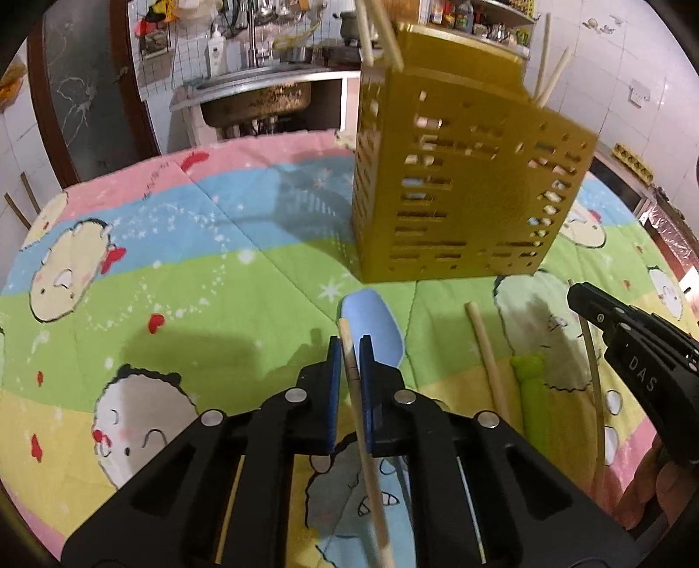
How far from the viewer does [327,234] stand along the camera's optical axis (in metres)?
0.203

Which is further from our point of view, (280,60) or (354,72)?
(280,60)

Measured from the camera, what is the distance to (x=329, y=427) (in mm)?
68

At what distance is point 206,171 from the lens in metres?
0.254

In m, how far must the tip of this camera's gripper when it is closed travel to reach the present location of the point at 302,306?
0.048

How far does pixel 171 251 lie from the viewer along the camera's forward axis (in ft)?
0.604

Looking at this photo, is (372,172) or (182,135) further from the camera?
(182,135)

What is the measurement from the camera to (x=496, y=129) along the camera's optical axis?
0.104 m

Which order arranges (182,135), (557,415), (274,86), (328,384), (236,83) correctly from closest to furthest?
1. (328,384)
2. (557,415)
3. (236,83)
4. (274,86)
5. (182,135)

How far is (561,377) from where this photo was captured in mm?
135

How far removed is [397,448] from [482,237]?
0.457ft

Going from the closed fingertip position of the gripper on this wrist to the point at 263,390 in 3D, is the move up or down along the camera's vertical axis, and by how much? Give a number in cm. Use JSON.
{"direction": "down", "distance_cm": 2.6}

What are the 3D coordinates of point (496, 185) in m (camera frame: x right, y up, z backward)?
(0.082, 0.052, -0.129)

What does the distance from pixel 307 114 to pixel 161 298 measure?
1.189 meters

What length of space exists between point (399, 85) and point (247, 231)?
6.09 inches

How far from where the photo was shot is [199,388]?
12.7 cm

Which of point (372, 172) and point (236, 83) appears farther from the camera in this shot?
point (236, 83)

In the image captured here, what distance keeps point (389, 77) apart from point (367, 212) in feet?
0.262

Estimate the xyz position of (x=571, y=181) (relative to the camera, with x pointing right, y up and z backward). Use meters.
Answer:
(0.149, 0.065, -0.127)

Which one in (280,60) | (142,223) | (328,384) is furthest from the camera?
(280,60)

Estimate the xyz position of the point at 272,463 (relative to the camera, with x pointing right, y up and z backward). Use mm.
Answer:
(-17, -42, -49)

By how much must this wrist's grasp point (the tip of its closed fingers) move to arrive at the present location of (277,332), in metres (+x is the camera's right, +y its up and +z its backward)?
(-0.042, 0.003, -0.023)

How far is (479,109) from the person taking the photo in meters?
0.097

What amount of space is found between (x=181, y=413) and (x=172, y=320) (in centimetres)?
6.3

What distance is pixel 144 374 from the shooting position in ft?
0.411

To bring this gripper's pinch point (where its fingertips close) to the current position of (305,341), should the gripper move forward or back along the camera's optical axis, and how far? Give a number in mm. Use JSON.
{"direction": "forward", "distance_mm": 21}

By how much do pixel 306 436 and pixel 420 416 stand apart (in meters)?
0.032
